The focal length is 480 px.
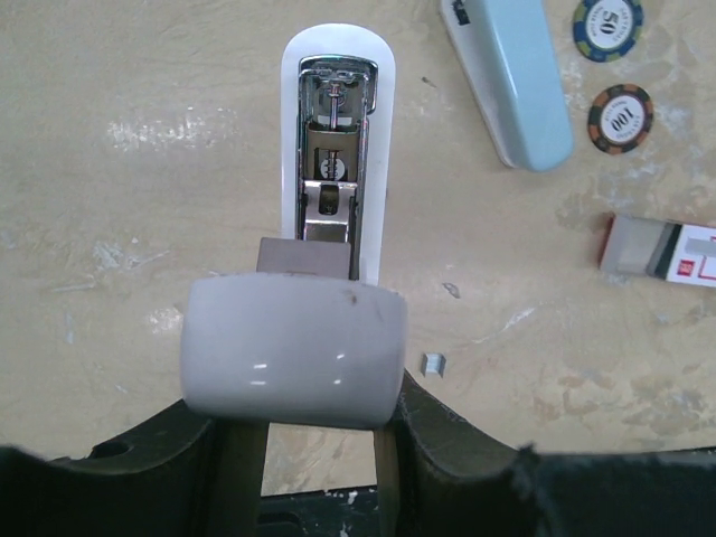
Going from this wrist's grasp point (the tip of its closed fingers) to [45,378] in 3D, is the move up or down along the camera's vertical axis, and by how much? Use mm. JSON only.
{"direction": "down", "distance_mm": 42}

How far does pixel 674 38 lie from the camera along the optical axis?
0.28 metres

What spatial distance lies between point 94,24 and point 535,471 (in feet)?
0.95

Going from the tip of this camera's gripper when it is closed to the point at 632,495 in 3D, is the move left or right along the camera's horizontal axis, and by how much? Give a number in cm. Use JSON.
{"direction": "right", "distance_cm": 3.0}

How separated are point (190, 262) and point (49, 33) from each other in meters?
0.14

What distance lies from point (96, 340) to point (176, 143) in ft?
0.42

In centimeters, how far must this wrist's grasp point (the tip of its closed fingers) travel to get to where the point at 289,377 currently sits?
6.9

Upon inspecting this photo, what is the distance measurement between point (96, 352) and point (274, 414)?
25.4cm

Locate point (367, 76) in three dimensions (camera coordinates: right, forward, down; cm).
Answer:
(0.2, 11.9, -4.7)

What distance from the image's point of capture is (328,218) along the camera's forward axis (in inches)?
5.09

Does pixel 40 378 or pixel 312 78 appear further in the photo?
pixel 40 378

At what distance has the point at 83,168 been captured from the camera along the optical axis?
0.26 m

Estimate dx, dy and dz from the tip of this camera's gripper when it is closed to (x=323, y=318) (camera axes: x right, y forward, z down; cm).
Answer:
(0.6, -6.8, -1.7)

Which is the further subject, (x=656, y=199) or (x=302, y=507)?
(x=302, y=507)

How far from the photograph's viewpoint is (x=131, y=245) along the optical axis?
0.899ft

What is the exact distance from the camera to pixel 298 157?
0.408 ft

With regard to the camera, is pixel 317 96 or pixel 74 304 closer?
pixel 317 96

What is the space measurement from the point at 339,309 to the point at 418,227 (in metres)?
0.22

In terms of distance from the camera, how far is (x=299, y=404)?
8.1 cm

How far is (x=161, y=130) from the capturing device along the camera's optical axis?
26.0 centimetres

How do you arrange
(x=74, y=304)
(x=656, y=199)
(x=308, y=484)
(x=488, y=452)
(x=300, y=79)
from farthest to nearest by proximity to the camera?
1. (x=308, y=484)
2. (x=656, y=199)
3. (x=74, y=304)
4. (x=300, y=79)
5. (x=488, y=452)

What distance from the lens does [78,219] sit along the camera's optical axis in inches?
10.51

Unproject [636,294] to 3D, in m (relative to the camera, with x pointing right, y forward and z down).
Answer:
(0.184, 0.321, 0.017)

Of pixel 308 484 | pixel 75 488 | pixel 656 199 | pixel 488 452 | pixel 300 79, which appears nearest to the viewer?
pixel 75 488

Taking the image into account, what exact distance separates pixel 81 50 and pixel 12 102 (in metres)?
0.05

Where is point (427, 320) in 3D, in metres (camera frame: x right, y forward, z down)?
(0.044, 0.309, 0.033)

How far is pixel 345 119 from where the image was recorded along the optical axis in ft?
0.40
